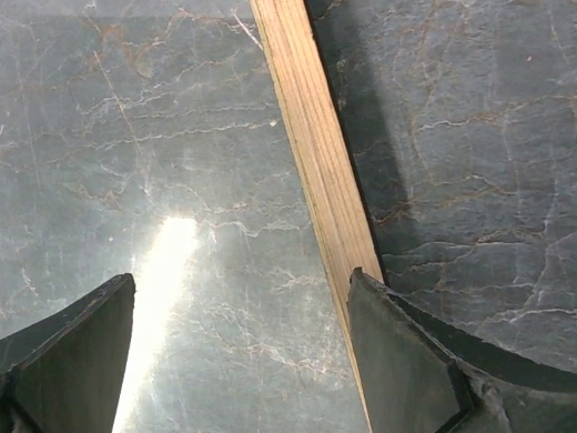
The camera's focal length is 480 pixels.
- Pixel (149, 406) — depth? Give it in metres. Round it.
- It's roughly 0.24 m from the lens.
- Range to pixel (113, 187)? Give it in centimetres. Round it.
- Roughly 24 cm.
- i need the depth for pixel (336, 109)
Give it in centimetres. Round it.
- Roughly 18 cm from the viewpoint.
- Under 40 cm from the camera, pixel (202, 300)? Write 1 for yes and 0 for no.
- 1
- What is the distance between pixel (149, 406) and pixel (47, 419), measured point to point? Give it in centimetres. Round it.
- ~18 cm
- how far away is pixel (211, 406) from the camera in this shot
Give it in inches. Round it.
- Close to 9 in.
